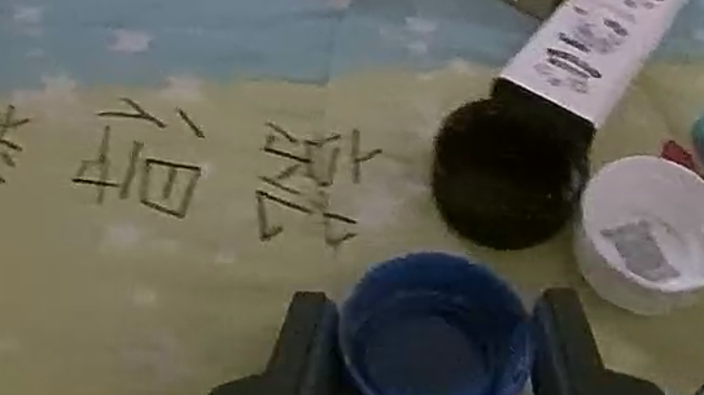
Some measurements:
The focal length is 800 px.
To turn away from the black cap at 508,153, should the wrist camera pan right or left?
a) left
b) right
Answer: a)
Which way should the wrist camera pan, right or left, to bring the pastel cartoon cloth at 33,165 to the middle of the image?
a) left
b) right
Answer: a)
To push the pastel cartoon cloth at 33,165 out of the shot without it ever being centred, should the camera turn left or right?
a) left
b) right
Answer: b)
